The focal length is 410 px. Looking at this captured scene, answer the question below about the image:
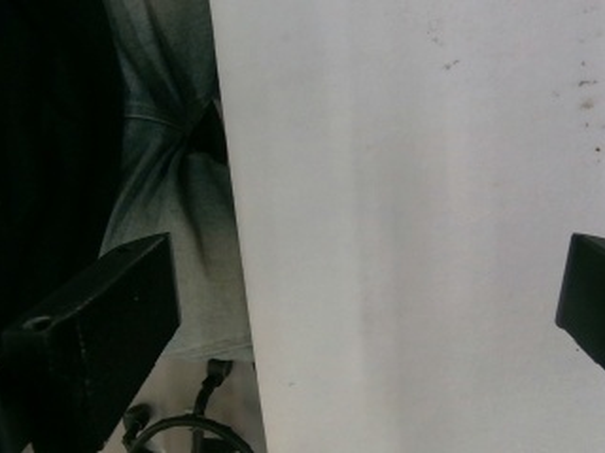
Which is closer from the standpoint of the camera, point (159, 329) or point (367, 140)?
point (159, 329)

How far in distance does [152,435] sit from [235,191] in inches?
37.24

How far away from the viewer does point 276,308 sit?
229 mm

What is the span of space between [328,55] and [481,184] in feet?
0.338

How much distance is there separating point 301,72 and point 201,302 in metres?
0.217

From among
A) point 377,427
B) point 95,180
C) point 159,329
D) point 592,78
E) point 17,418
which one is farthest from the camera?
point 95,180

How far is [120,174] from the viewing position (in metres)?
0.364

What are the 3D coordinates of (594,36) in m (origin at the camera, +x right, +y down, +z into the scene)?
(0.139, -0.091, 0.185)

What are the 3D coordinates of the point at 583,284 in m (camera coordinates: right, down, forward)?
(0.061, 0.013, 0.086)

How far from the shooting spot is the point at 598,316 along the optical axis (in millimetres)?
82

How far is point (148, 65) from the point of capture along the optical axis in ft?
1.265

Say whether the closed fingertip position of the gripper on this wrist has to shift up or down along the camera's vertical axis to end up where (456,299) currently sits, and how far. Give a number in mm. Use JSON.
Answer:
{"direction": "down", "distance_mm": 31}

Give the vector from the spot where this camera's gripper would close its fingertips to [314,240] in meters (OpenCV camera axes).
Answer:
(-0.009, 0.001, 0.111)

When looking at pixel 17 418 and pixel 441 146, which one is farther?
pixel 441 146

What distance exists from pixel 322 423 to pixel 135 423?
0.960 m

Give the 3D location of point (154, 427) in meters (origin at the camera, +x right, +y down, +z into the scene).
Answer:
(-0.340, 0.464, 0.965)

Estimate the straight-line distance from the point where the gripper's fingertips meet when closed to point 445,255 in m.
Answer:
0.113

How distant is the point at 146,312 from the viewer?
8.4cm

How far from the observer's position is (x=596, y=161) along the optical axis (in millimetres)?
189

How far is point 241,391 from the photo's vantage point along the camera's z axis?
966 millimetres

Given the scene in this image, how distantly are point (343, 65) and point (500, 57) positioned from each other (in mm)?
78

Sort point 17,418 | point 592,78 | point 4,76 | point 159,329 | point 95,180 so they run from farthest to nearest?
1. point 95,180
2. point 4,76
3. point 592,78
4. point 159,329
5. point 17,418

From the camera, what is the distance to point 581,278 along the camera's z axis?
0.086 metres

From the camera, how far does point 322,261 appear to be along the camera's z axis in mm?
222

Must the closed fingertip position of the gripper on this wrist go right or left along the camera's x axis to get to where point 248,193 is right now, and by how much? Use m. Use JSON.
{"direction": "left", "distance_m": 0.045}

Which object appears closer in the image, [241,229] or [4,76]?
[241,229]

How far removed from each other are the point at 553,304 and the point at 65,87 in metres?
0.361
